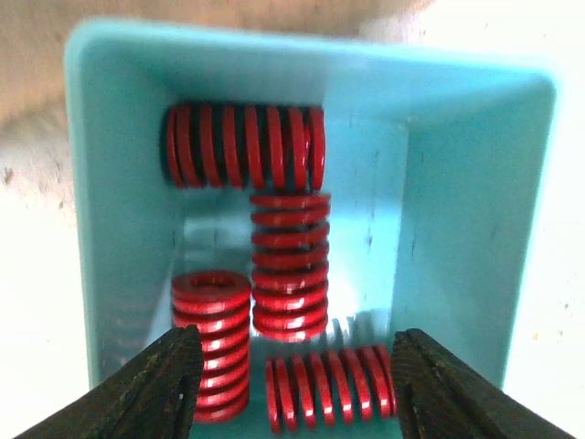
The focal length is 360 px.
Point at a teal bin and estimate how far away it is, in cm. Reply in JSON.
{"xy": [437, 134], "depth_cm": 12.6}
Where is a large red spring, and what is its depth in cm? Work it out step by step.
Pixel: (210, 299)
Endpoints: (211, 271), (215, 421)
Size in pixels = sqrt((215 - 211)^2 + (421 - 271)^2) = 150 px
Real size: about 5.6 cm
Distance from the camera = focal length * real size / size in pixels = 360 * 5.6 / 150 = 13.4 cm
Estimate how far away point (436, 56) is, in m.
0.076
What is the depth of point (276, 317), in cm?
12.8
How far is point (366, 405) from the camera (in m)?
0.136
